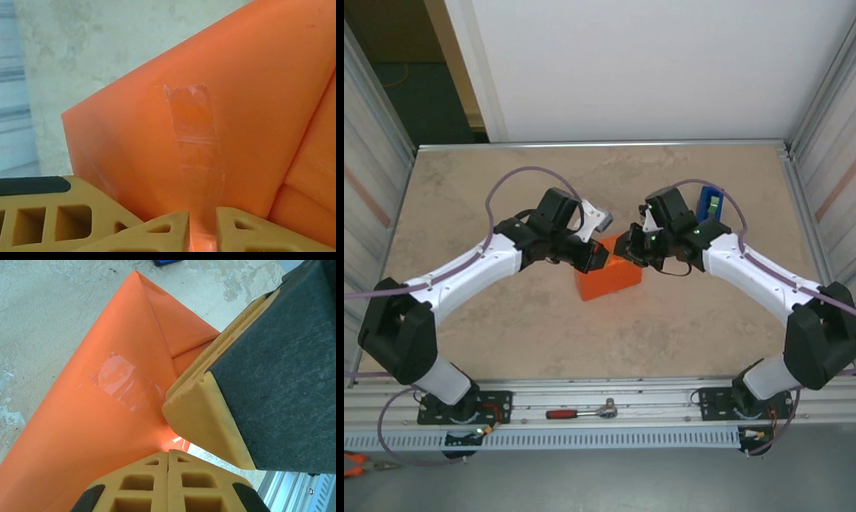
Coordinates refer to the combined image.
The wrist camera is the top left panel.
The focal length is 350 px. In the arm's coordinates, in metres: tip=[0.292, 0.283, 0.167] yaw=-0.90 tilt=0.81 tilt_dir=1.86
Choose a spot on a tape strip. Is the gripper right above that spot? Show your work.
Tape strip: at (194, 137)
Spot straight below the gripper: (207, 223)
Error right in the picture ≈ -0.003 m
Error up in the picture ≈ 0.025 m
Picture right, in the arm's axes = (cos(yaw), sin(yaw)) = (cos(-0.90), sin(-0.90)) = (0.622, -0.783)
Picture up, in the arm's axes = (-sin(yaw), cos(yaw)) = (0.783, 0.622)
Move = error right · picture right + error up · picture up = -0.003 · (0.622, -0.783) + 0.025 · (0.783, 0.622) = (0.018, 0.018) m
New position = tip + move = (0.292, 0.283) + (0.018, 0.018) = (0.310, 0.301) m
Distance to move = √(0.018² + 0.018²) = 0.025 m
Lined up (within 0.02 m)? 0.025 ≥ 0.02, so no
